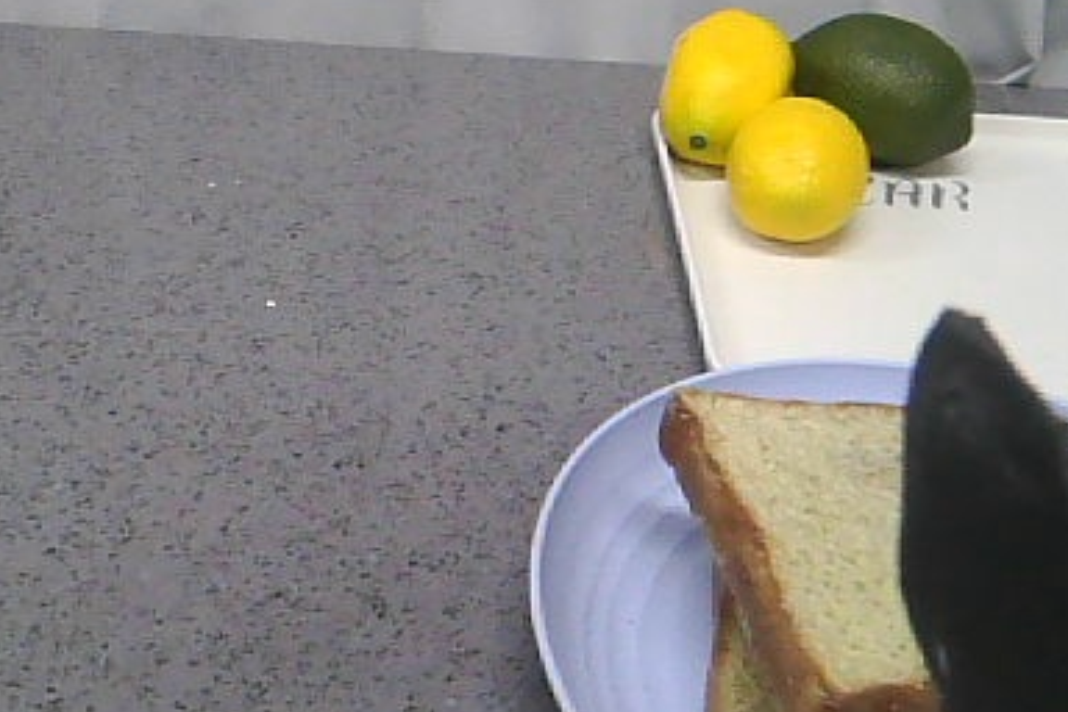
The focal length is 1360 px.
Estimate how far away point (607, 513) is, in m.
0.395
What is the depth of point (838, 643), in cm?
29.7
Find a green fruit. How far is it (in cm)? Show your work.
Pixel: (874, 65)
Opposite edges: (824, 24), (958, 145)
Apparent span = √((958 - 824)² + (145 - 24)²) = 181 px
Real span ≈ 8.3 cm
Depth = focal length × real span / apparent span = 1360 × 8.3 / 181 = 62.4 cm
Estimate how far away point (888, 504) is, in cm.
34.2
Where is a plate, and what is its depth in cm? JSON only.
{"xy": [621, 557], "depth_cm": 39.0}
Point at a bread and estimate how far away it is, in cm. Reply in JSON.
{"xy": [794, 482], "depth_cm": 34.8}
